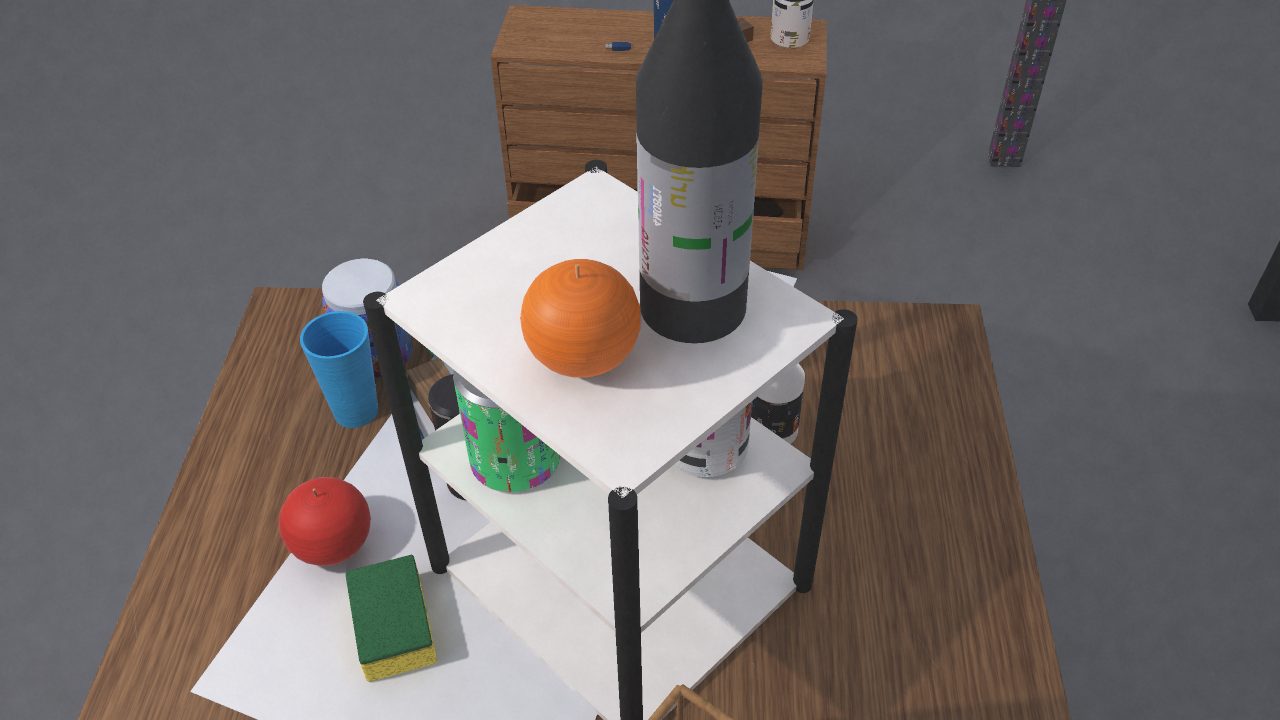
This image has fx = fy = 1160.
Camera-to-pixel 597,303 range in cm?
Approximately 73.2 cm.
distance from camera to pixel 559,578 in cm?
Its depth is about 86.9 cm.
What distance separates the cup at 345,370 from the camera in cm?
That's 113.3 cm.
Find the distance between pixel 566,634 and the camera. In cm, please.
102.3 cm from the camera.
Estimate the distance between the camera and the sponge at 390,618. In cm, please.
Maybe 100.4 cm.
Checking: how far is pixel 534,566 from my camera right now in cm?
About 107.2 cm.
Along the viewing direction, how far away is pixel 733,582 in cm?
105.7 cm.
